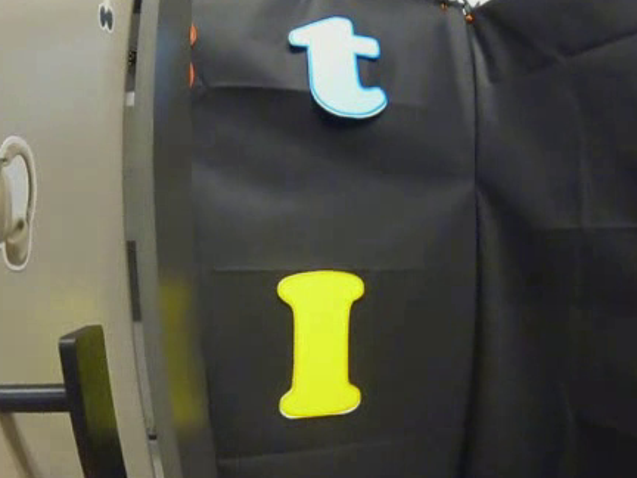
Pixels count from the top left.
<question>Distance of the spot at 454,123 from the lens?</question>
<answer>Looks like 1.113 meters.</answer>
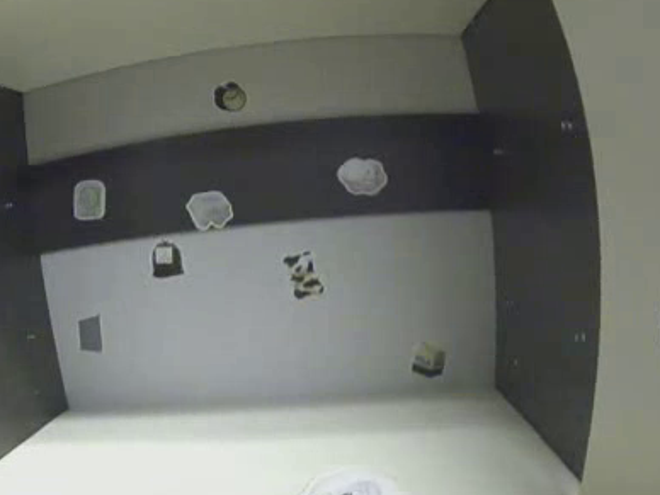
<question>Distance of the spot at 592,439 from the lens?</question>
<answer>Looks like 0.282 meters.</answer>
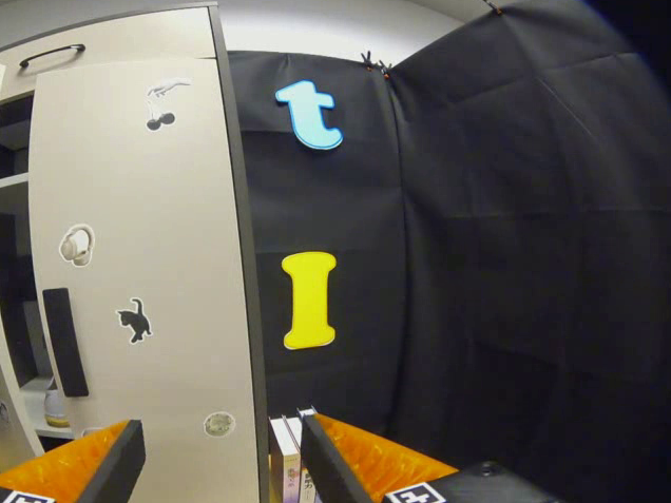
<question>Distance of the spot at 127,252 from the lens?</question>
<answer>Looks like 0.330 meters.</answer>
